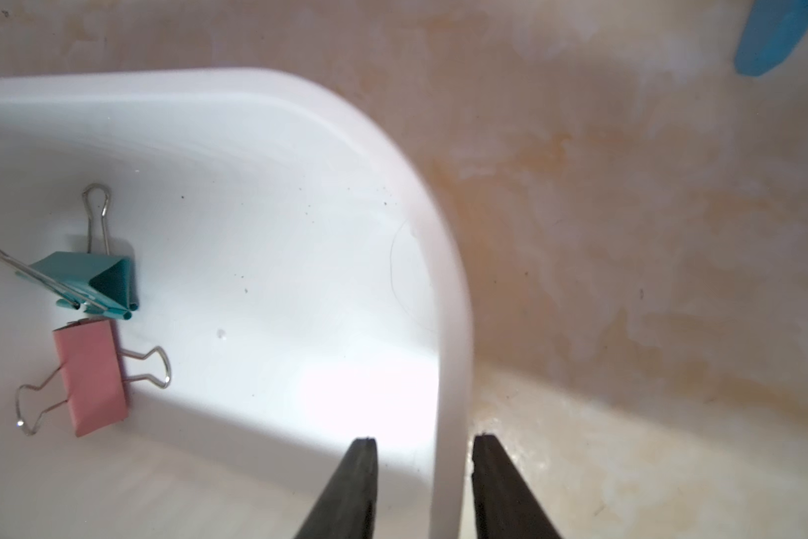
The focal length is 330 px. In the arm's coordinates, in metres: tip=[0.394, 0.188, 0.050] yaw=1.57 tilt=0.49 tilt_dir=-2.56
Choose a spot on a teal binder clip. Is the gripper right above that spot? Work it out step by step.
Teal binder clip: pixel (91, 279)
Spot straight below the gripper: (446, 403)
Gap right in the picture: about -0.172 m
Gap up in the picture: about 0.044 m
Picture right, in the arm's axes = (cos(yaw), sin(yaw)) = (cos(1.57), sin(1.57)) = (0.001, 1.000)
Picture up, in the arm's axes = (-sin(yaw), cos(yaw)) = (-1.000, 0.001)
Move = gap right * picture right + gap up * picture up = -0.172 * (0.001, 1.000) + 0.044 * (-1.000, 0.001) = (-0.044, -0.172) m
Target = tip + move = (0.394, 0.188) + (-0.044, -0.172) = (0.350, 0.016) m
Distance to move = sqrt((-0.044)^2 + (-0.172)^2) = 0.178 m
Lined up (within 0.02 m)? 0.178 >= 0.02, so no
